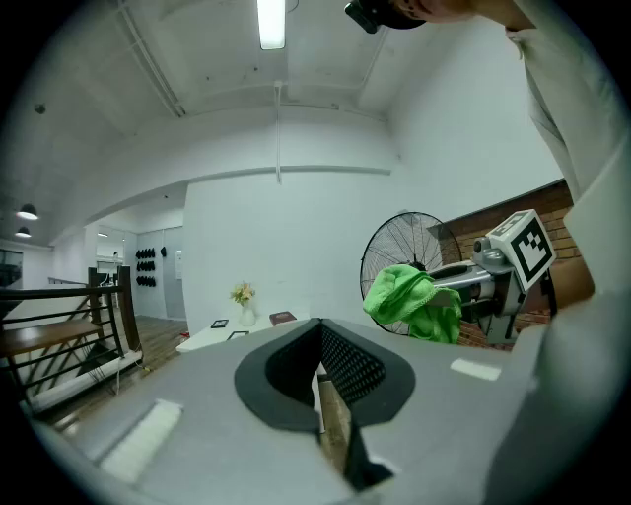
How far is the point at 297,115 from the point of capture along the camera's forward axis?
4.754ft

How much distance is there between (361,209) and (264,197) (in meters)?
0.956

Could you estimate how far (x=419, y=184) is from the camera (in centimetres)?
136.5

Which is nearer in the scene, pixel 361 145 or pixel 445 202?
pixel 445 202

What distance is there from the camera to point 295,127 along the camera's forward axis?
1.419 metres

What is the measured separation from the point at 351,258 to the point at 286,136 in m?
1.488

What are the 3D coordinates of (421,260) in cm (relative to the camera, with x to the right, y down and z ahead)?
(66.9, 6.8, 84.1)

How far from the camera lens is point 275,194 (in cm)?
134.1

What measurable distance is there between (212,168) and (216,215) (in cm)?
53.0

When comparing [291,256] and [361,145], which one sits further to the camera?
[361,145]

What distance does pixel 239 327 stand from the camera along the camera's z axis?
0.930 m

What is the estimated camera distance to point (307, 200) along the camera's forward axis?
1376 millimetres

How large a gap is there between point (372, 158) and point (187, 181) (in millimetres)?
2058

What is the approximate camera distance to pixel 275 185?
1351mm

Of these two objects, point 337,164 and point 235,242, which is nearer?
point 235,242

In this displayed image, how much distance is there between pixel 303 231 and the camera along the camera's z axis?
133.8 centimetres

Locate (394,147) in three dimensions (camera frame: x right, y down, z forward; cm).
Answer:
(100.7, -133.7, 157.6)

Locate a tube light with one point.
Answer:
(271, 22)
